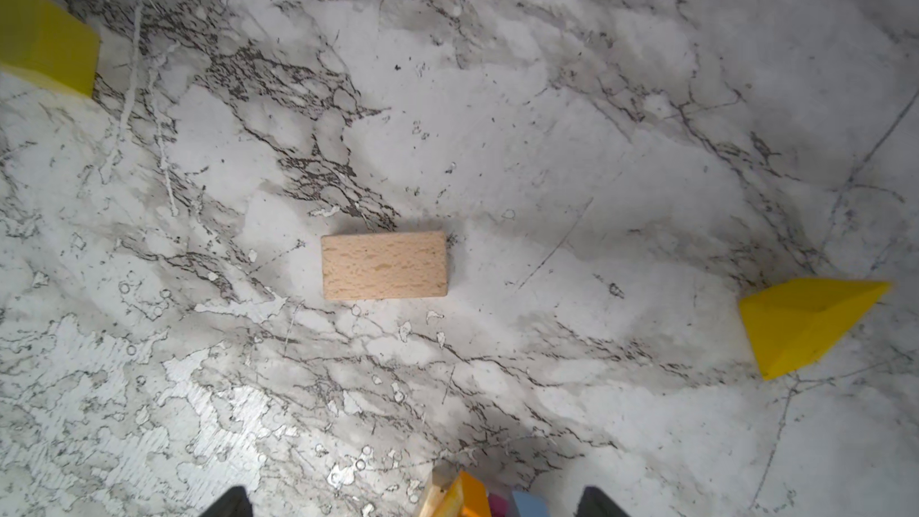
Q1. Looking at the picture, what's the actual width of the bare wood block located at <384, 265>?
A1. The bare wood block located at <384, 265>: about 2.9 centimetres.

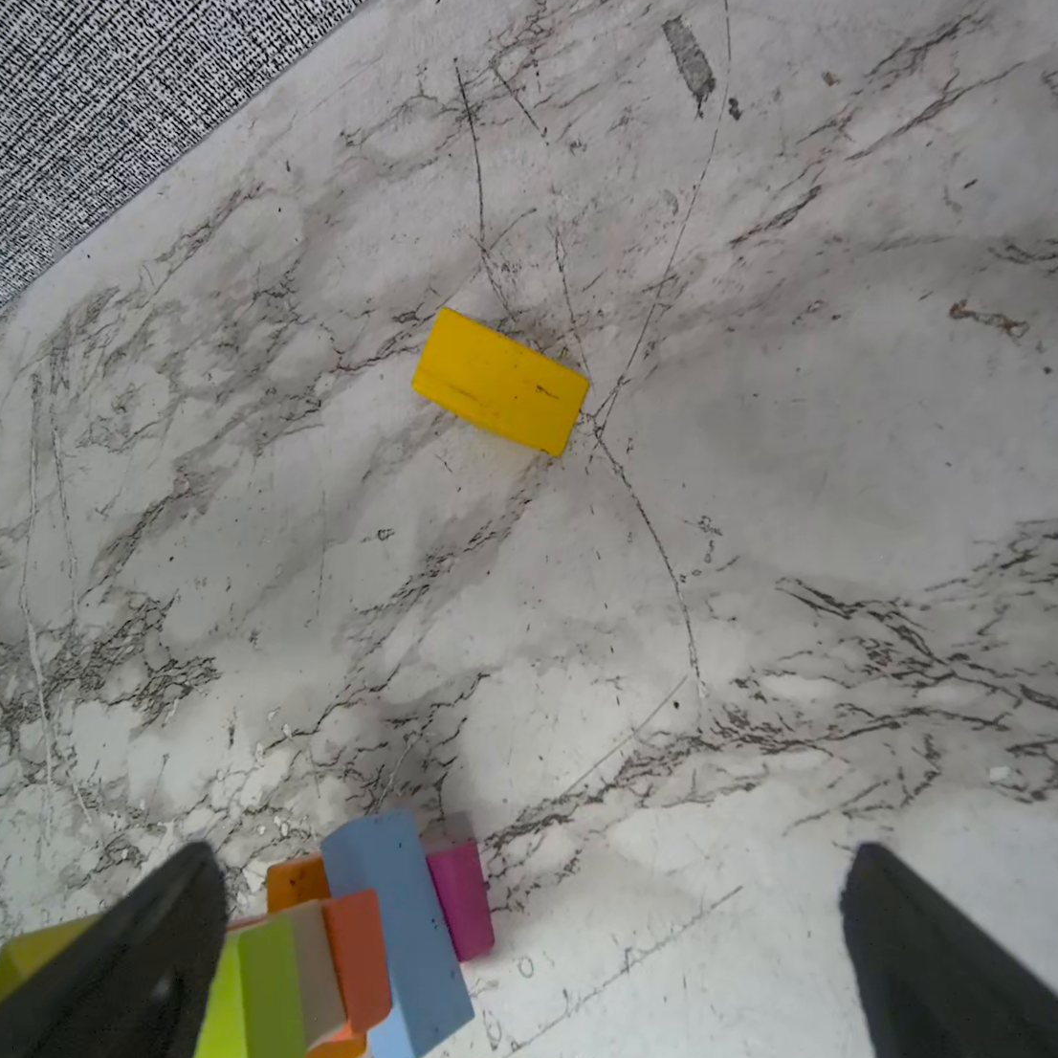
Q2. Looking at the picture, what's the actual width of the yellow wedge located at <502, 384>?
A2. The yellow wedge located at <502, 384>: about 3.1 centimetres.

